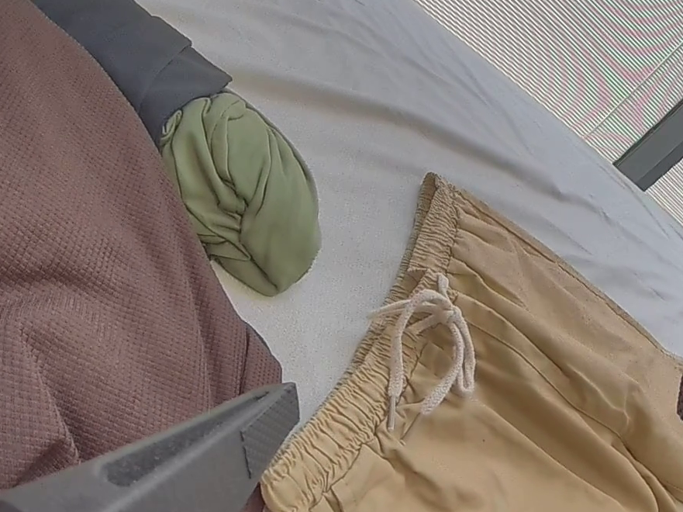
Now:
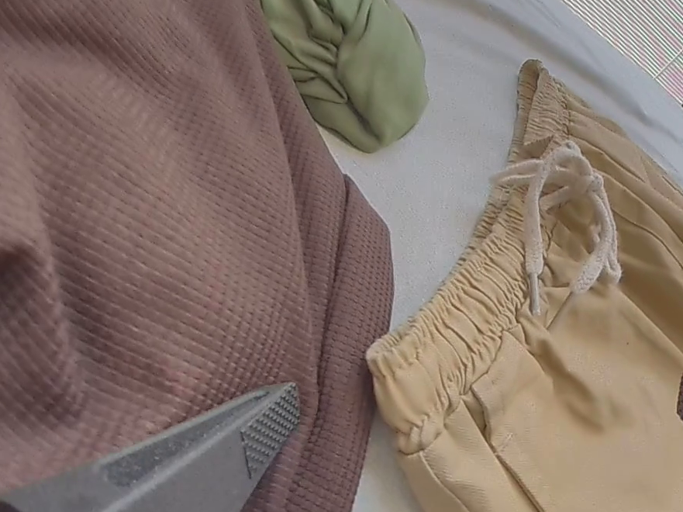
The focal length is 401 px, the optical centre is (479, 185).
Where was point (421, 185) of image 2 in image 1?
[311, 321]
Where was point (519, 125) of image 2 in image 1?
[409, 246]
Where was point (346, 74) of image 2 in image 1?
[248, 239]
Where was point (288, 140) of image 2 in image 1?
[202, 312]
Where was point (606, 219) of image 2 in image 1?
[462, 345]
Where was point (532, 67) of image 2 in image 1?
[433, 180]
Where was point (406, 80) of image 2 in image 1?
[298, 238]
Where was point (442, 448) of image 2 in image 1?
out of view
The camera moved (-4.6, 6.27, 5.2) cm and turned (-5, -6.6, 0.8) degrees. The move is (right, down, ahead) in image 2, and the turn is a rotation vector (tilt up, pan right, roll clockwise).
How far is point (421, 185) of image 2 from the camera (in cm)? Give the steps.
Same point in image 1: (311, 321)
Lens distortion: too large to triangulate
Estimated depth ≈ 18.9 cm
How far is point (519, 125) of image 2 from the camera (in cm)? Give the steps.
Same point in image 1: (409, 246)
Lens distortion: small
Corrected for the turn = (409, 246) rotated by (5, 6.6, -0.8) degrees = (457, 211)
Disparity in y = 211 - 125 = 86 px
Pixels from centre = 211 - 185 = 26 px
Depth = (focal length × move down - pixels from centre × move ahead) / disparity = (401 × 6.27 - 26 × 5.2) / 86 = (2514.27 - 135.2) / 86 = 2379.07 / 86 = 27.7 cm
